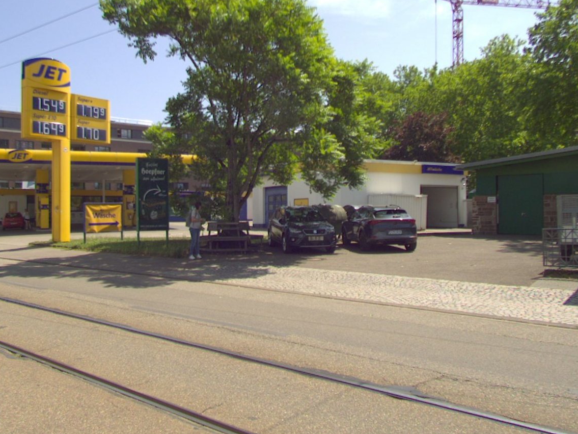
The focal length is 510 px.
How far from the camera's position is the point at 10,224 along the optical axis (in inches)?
1545

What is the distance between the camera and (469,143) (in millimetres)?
48340

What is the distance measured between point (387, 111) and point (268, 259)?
8.04m

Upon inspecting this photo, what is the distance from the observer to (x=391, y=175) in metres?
34.9

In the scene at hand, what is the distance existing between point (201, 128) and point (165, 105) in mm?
2537

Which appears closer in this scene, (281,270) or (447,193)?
(281,270)

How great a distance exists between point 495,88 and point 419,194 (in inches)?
684

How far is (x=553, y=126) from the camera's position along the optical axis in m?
27.7

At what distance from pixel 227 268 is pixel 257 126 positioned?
258 inches

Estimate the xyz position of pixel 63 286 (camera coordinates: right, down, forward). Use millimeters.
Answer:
(-4714, 1424, 10291)

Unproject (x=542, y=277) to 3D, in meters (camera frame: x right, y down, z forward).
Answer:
(5.19, 1.19, 11.08)

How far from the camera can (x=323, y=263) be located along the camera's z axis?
14320 millimetres

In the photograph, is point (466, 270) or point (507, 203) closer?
point (466, 270)

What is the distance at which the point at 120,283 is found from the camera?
11019mm

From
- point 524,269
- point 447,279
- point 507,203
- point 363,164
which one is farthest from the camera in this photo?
point 507,203

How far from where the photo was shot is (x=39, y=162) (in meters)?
32.6

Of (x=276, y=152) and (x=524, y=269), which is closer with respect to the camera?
(x=524, y=269)

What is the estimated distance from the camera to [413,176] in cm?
3578

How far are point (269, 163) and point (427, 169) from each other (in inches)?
698

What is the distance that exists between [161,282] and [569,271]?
333 inches

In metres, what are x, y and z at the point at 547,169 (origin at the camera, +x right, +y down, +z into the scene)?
(11.30, -2.06, 23.53)

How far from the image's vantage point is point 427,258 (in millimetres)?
15016

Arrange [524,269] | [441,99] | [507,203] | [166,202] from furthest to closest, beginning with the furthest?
[441,99] → [507,203] → [166,202] → [524,269]
